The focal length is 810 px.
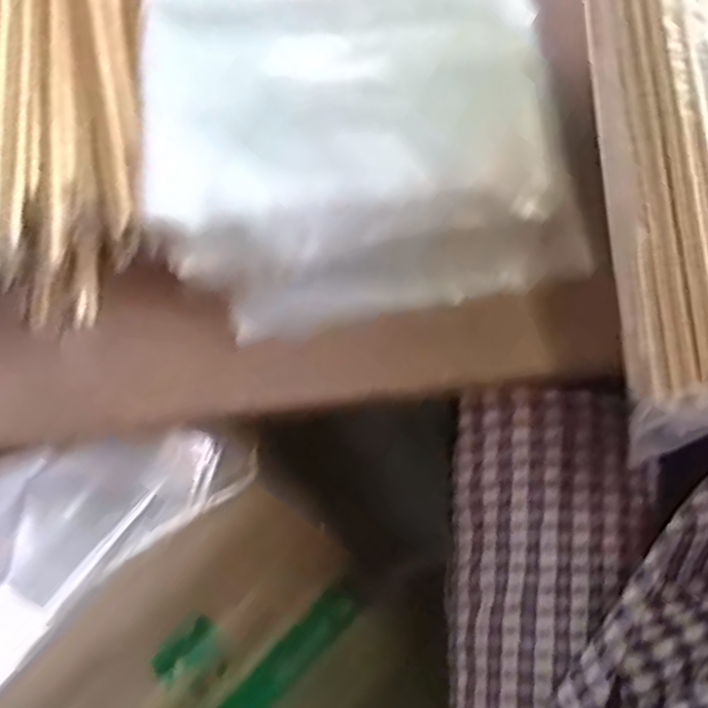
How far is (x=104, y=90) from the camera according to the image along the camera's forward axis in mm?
485

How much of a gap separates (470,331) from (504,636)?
166 millimetres

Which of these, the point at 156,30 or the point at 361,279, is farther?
the point at 156,30

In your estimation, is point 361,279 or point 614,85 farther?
point 361,279

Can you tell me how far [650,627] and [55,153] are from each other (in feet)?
1.32

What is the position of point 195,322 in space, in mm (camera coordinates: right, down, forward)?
(-85, -15, 469)

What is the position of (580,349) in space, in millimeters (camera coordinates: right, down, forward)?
(125, -2, 440)

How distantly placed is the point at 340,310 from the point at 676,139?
0.629ft

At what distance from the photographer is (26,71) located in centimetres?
49.0

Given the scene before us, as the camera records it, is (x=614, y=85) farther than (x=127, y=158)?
No

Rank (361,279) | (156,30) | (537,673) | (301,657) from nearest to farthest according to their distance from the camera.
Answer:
(537,673)
(361,279)
(156,30)
(301,657)

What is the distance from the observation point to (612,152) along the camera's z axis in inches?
15.95

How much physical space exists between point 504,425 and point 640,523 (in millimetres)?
96

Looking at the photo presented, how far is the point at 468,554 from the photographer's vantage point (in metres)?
0.45

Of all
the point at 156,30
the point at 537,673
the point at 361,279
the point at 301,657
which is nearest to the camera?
the point at 537,673

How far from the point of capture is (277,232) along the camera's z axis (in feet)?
1.49

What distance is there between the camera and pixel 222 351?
46.2 cm

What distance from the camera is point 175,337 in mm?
468

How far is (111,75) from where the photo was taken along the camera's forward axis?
0.49 m

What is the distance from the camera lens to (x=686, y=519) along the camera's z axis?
1.336ft

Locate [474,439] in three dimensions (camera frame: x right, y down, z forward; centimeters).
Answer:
(7.0, 5.0, 46.3)

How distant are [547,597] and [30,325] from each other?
319 mm

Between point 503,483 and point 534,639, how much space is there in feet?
0.29
